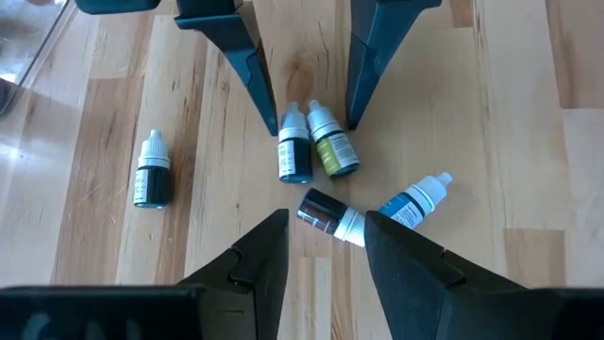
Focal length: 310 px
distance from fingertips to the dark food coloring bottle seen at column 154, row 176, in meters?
0.12m
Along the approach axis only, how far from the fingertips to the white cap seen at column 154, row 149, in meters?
0.08m
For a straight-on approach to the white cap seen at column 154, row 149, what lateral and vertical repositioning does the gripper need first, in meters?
0.10m left, 0.00m up
